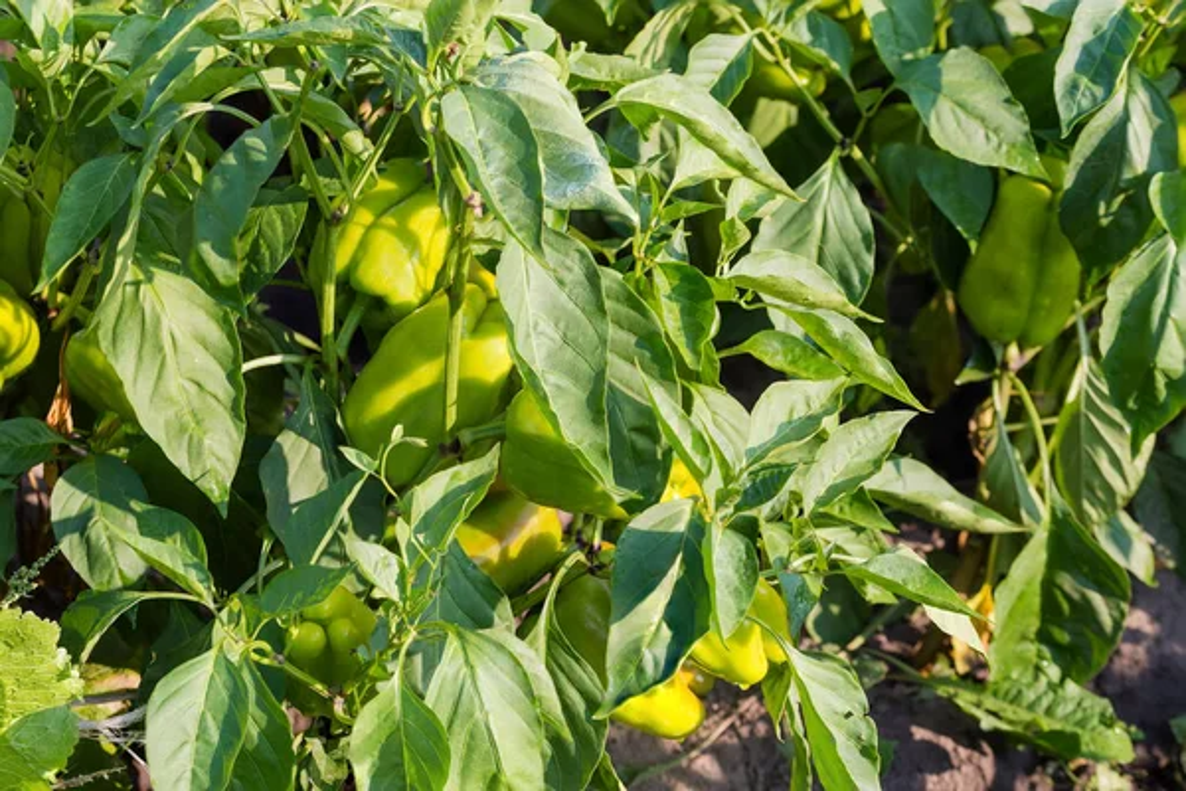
farther-by the green stem near x=1036, y=430 vs the green leaf near x=562, y=341:
411 mm
depth reading for the unripe small pepper near x=423, y=382:
939 mm
range the green stem near x=1036, y=430 to the green leaf near x=562, y=341:
491 mm
sensor-to-pixel x=1098, y=38 distance:
1064 mm
pixel x=1135, y=254 range from camera:
1122 mm
the unripe small pepper near x=423, y=382 ↔ pixel x=1135, y=254 distance:
407 mm
pixel x=730, y=554 z distance from camera:
846 mm
pixel x=1171, y=471 depth:
1342 mm
